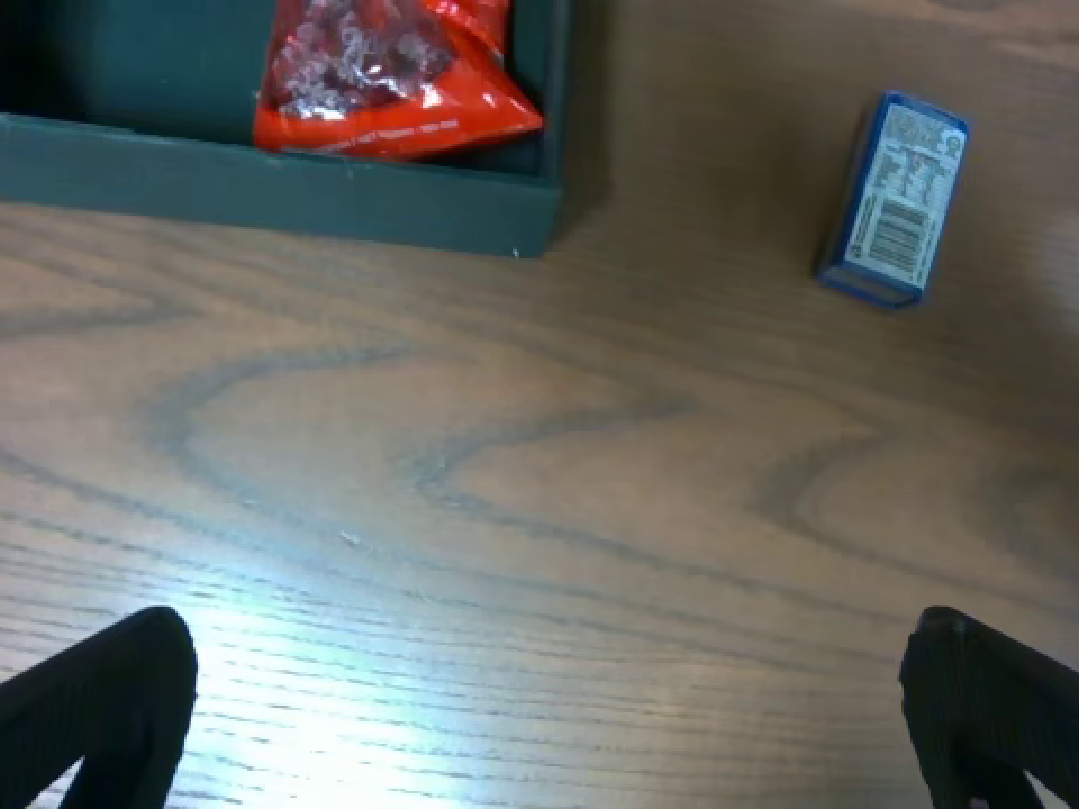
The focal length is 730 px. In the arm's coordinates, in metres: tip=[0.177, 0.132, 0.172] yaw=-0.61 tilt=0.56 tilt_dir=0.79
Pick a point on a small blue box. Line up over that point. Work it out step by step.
Small blue box: pixel (880, 259)
Spot straight below the gripper: (497, 551)
Error right in the image ≈ 0.145 m
Error up in the image ≈ 0.112 m
Image right, in the arm's axes = (cos(yaw), sin(yaw)) = (cos(-0.61), sin(-0.61)) = (0.820, -0.573)
Image up, in the arm's axes = (-sin(yaw), cos(yaw)) = (0.573, 0.820)
Move = error right * image right + error up * image up = 0.145 * (0.820, -0.573) + 0.112 * (0.573, 0.820) = (0.183, 0.009) m
New position = tip + move = (0.177, 0.132) + (0.183, 0.009) = (0.360, 0.141) m
Length of the move = sqrt(0.183^2 + 0.009^2) = 0.183 m
Lined up before the move (within 0.02 m)? 0.183 >= 0.02, so no
